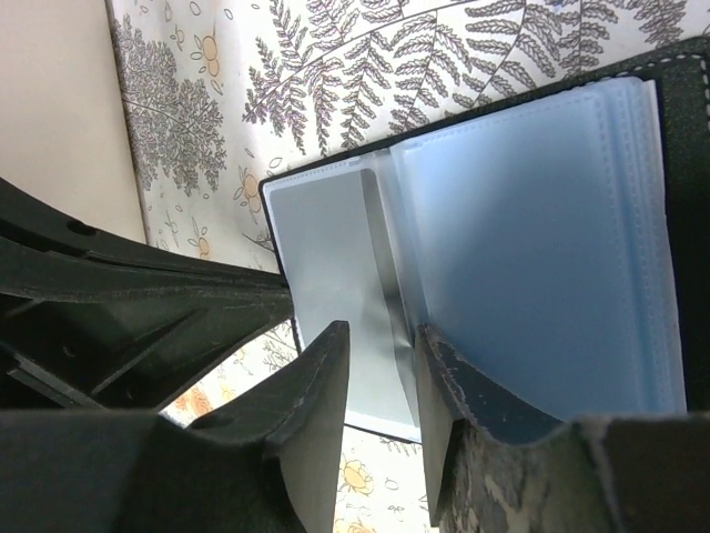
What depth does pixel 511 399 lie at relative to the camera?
0.273 feet

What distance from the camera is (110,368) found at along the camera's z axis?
0.178 metres

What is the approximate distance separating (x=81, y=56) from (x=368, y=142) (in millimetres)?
192

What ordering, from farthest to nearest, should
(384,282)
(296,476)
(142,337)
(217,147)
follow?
(217,147)
(142,337)
(384,282)
(296,476)

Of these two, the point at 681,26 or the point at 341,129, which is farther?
the point at 341,129

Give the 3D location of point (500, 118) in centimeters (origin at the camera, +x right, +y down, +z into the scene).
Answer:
(3.5, -3.5, 11.3)

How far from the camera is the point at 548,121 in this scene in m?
0.105

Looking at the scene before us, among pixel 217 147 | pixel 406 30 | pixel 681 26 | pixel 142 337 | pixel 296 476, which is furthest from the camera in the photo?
pixel 217 147

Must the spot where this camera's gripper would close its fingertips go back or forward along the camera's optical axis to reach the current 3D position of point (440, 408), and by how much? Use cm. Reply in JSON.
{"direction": "back", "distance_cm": 6.5}

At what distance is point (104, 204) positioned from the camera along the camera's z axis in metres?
0.281

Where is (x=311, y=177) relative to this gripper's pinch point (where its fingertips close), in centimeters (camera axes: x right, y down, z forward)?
(-2.4, -5.2, 2.3)

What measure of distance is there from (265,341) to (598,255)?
6.61 inches

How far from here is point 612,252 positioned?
101mm

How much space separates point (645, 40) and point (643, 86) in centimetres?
1.0

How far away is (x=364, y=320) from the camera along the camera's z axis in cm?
17.0

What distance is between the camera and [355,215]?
0.159 m

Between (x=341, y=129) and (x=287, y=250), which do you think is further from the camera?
(x=287, y=250)

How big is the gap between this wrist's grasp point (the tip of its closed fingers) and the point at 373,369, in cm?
3.2

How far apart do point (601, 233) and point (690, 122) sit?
2.7 cm

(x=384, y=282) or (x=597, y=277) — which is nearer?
(x=597, y=277)

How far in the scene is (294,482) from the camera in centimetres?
6.5

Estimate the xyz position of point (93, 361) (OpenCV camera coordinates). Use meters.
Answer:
(-0.095, 0.035, 0.179)

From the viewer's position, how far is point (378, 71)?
0.479 ft

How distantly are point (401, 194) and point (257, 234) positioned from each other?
0.300ft

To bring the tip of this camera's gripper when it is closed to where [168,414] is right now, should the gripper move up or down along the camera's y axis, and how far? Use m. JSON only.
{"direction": "down", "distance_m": 0.089}

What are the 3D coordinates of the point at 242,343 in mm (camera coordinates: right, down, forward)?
(-45, 31, 195)
